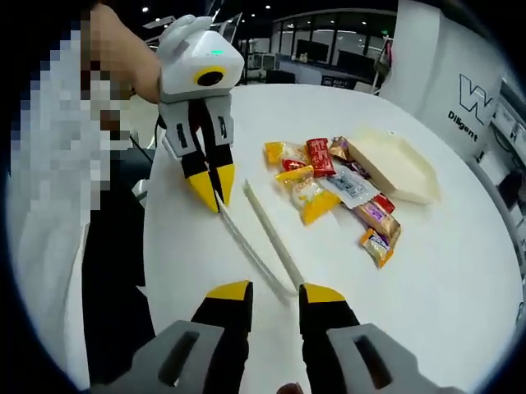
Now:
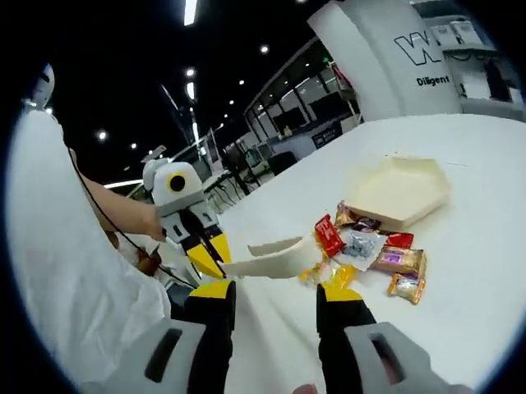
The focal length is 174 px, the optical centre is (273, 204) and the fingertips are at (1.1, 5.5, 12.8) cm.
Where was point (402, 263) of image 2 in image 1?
[382, 223]
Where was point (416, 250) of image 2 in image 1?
[395, 220]
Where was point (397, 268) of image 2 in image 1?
[375, 225]
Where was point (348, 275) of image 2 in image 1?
[331, 204]
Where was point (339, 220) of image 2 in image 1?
[332, 150]
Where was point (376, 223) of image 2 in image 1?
[367, 175]
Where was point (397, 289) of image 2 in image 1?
[370, 243]
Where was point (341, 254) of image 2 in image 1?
[326, 180]
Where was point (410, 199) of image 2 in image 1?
[401, 179]
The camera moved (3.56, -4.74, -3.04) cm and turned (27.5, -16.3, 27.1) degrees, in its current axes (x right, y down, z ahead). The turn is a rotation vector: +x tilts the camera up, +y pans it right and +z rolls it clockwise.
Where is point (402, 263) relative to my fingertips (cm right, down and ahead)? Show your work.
In image 1: (382, 223)
Lens distortion: too large to triangulate
Depth by eye ≈ 15.0 cm
Right of the camera ≈ 14.7 cm
Down from the camera ≈ 6.7 cm
Offset = (right, down, depth) - fingertips = (14.7, 6.7, 15.0) - (1.1, 5.5, 12.8) = (13.6, 1.2, 2.2) cm
Between the fingers? no
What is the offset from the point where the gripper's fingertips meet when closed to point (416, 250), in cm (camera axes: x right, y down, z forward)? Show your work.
In image 1: (395, 220)
Lens distortion: too large to triangulate
Depth by eye ≈ 14.7 cm
Right of the camera ≈ 16.7 cm
Down from the camera ≈ 5.4 cm
Offset = (right, down, depth) - fingertips = (16.7, 5.4, 14.7) - (1.1, 5.5, 12.8) = (15.6, -0.1, 1.9) cm
Between the fingers? no
